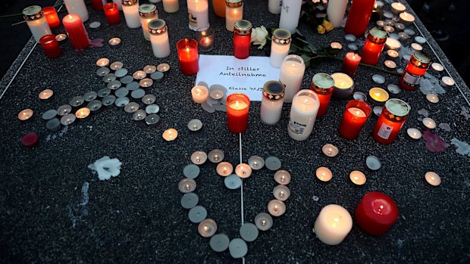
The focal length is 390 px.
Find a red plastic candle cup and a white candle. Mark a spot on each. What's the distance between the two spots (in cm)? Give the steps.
Red plastic candle cup: pixel (390, 121), depth ≈ 93.5 cm
White candle: pixel (303, 114), depth ≈ 92.1 cm
Difference across the image ≈ 21.4 cm
Depth difference = 93.5 − 92.1 = 1.4 cm
Total distance = √(difference across the image² + depth difference²) = √(21.4² + 1.4²) = 21.4 cm
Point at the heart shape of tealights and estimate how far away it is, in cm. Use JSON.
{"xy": [232, 184], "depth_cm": 90.1}
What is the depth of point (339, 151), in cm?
97.7
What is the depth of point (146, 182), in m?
0.91
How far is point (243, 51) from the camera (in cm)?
118.9
